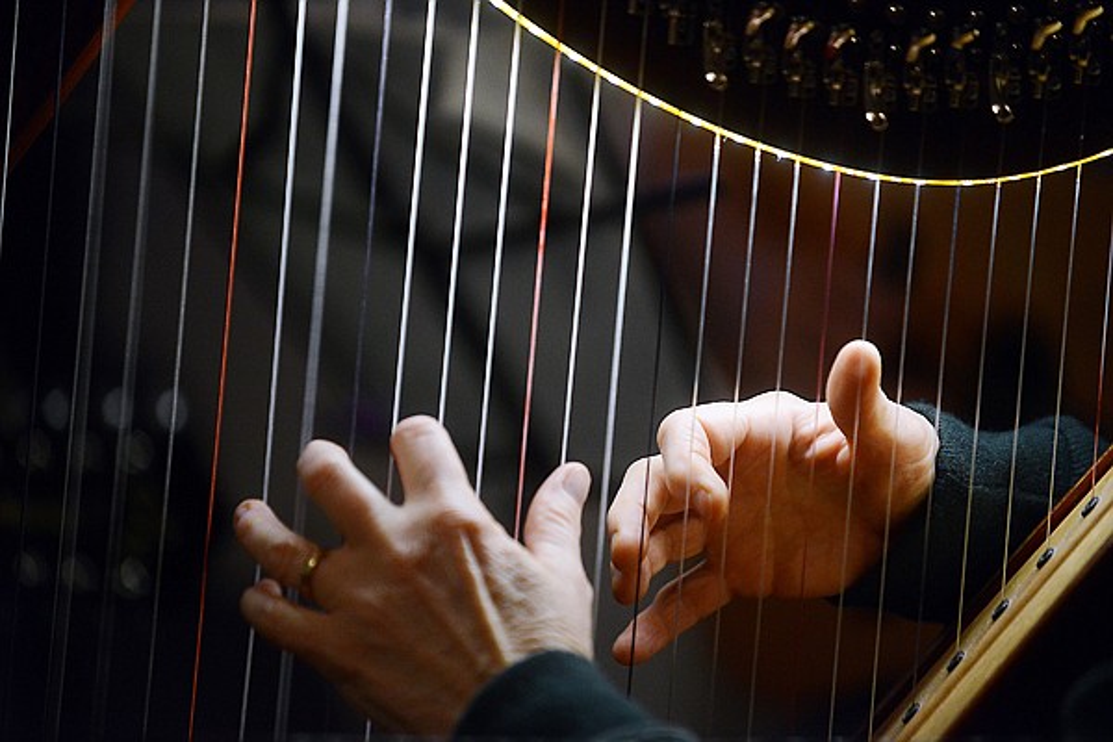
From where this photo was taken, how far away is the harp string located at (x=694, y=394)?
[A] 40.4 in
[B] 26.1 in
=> [A] 40.4 in
